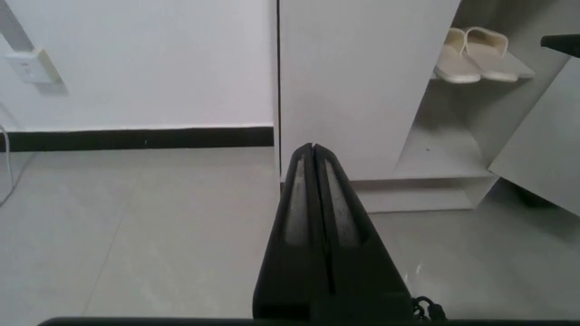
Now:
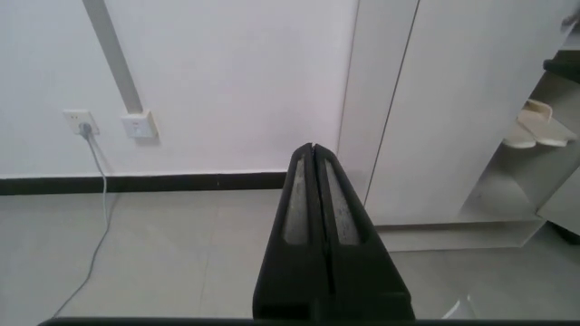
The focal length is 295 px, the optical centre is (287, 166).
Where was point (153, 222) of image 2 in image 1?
[64, 181]
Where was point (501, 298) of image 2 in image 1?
[446, 265]
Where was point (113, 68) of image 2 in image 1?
out of view
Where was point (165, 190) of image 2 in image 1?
[83, 148]
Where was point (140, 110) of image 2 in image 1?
[30, 48]
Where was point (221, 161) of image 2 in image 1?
[141, 114]
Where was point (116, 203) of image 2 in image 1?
[27, 164]
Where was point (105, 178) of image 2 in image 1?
[7, 135]
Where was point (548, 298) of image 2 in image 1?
[499, 265]
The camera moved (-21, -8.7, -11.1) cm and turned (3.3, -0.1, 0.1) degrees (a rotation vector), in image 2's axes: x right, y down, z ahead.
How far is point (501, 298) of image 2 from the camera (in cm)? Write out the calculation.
Same point in image 1: (446, 265)
Lens distortion: too large to triangulate
Estimated depth: about 81.3 cm
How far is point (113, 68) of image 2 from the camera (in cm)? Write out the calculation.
Same point in image 1: out of view, so can't triangulate
Estimated depth: about 74.7 cm
